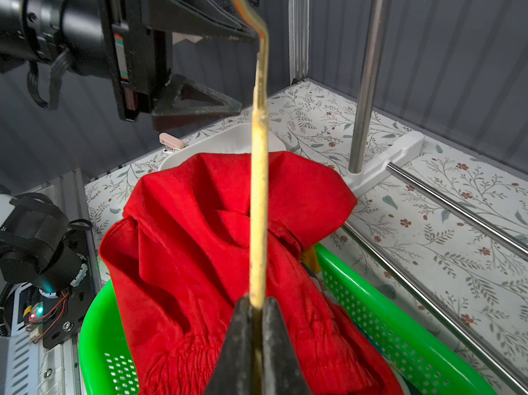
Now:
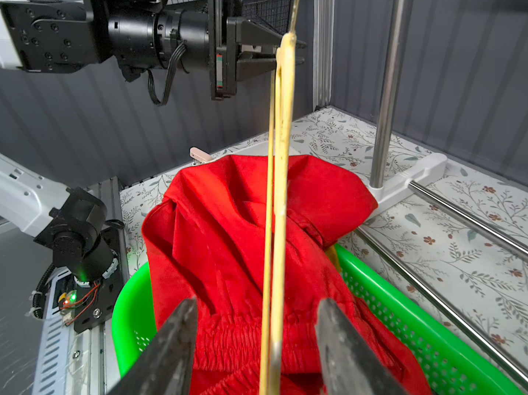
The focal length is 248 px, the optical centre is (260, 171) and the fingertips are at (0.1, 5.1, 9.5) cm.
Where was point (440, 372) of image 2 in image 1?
[416, 367]
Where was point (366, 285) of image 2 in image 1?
[345, 284]
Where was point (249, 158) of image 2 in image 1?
[221, 157]
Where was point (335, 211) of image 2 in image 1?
[314, 214]
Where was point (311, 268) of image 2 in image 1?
[288, 287]
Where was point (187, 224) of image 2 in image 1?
[151, 242]
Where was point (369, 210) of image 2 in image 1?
[348, 210]
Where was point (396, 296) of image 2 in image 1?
[374, 295]
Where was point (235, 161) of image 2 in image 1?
[205, 161]
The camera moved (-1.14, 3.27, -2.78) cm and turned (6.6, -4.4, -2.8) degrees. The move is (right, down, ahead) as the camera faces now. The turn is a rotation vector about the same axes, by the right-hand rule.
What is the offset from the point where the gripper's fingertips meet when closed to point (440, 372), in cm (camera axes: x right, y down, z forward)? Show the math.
In image 1: (416, 367)
Lens distortion: small
Corrected for the turn = (416, 367) rotated by (-6.6, 4.4, 2.8) degrees = (452, 442)
Parallax in y = 442 − 372 = 70 px
Pixels from centre = 442 − 171 = 271 px
Depth = (focal length × move down − pixels from centre × move ahead) ÷ parallax = (248 × 3.27 − 271 × (-2.78)) ÷ 70 = (810.96 − (-753.38)) ÷ 70 = 1564.34 ÷ 70 = 22.3 cm
Right of the camera ≈ 16.4 cm
Down from the camera ≈ 16.9 cm
From the fingertips = (right, down, depth) − fingertips = (16.4, 16.9, 22.3) − (0.1, 5.1, 9.5) = (16.3, 11.8, 12.8) cm
Between the fingers? no
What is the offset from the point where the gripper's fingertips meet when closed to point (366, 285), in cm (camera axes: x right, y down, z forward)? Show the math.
In image 1: (345, 284)
Lens distortion: small
Corrected for the turn = (345, 284) rotated by (-6.6, 4.4, 2.8) degrees = (366, 330)
Parallax in y = 330 − 285 = 45 px
Pixels from centre = 330 − 171 = 159 px
Depth = (focal length × move down − pixels from centre × move ahead) ÷ parallax = (248 × 3.27 − 159 × (-2.78)) ÷ 45 = (810.96 − (-442.02)) ÷ 45 = 1252.98 ÷ 45 = 27.8 cm
Right of the camera ≈ 12.0 cm
Down from the camera ≈ 12.0 cm
From the fingertips = (right, down, depth) − fingertips = (12.0, 12.0, 27.8) − (0.1, 5.1, 9.5) = (11.9, 6.9, 18.3) cm
Between the fingers? no
